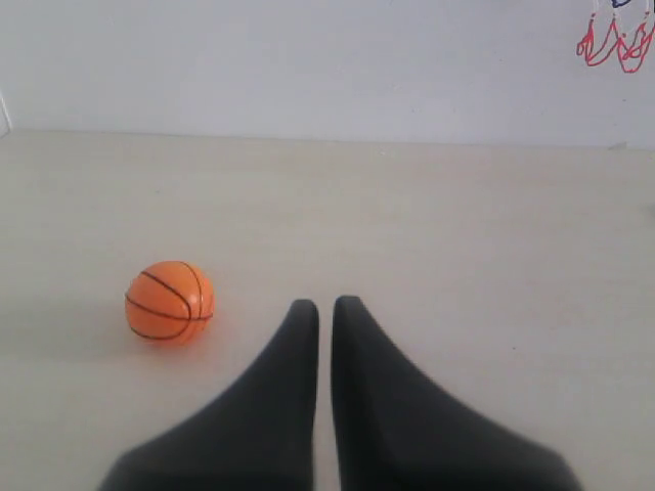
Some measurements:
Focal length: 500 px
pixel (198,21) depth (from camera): 24.3 inches
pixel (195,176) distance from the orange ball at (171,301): 11.1 inches
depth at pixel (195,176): 23.8 inches
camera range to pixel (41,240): 19.2 inches
